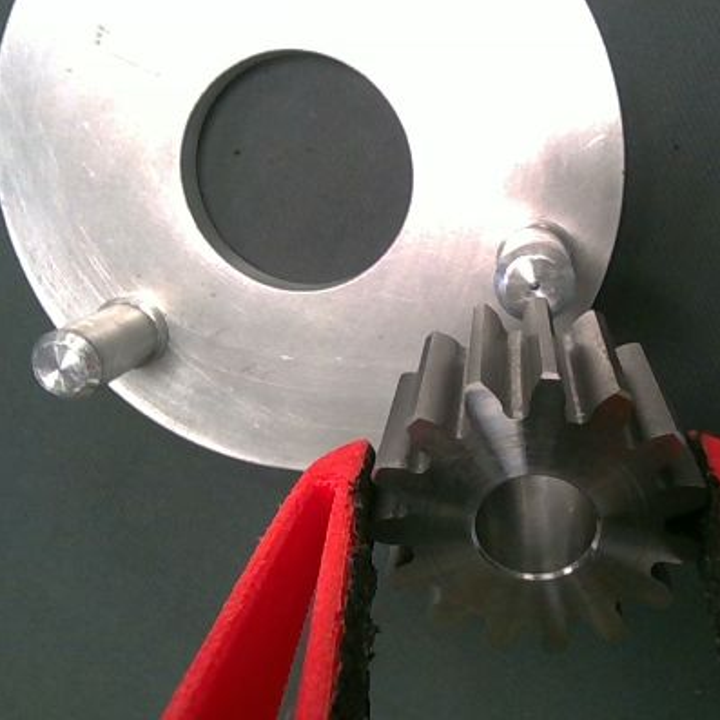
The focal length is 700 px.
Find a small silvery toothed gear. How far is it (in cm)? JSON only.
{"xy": [537, 467], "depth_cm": 8.3}
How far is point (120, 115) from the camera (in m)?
0.143
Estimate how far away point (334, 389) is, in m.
0.152
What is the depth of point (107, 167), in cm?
14.6
